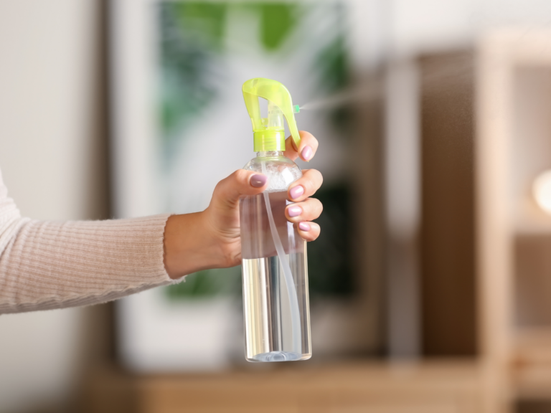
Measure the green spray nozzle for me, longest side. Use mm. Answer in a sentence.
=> The physical length of the green spray nozzle comes to roughly 61 mm.
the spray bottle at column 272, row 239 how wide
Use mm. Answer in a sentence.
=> The width across the spray bottle at column 272, row 239 works out to 49 mm.
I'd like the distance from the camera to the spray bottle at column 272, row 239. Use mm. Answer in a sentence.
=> The range from the camera to the spray bottle at column 272, row 239 is 803 mm.
